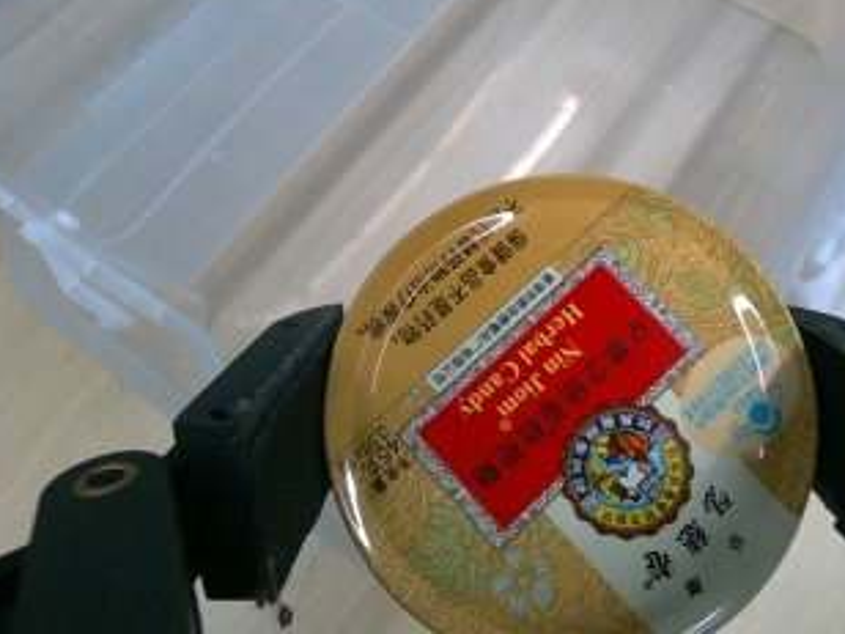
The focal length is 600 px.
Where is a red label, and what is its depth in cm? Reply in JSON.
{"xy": [593, 352], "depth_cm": 8.0}
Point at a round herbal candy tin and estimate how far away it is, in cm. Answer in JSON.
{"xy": [569, 399], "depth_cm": 7.9}
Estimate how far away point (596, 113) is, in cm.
29.5
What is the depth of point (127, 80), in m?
0.296
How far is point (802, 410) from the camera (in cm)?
8.1
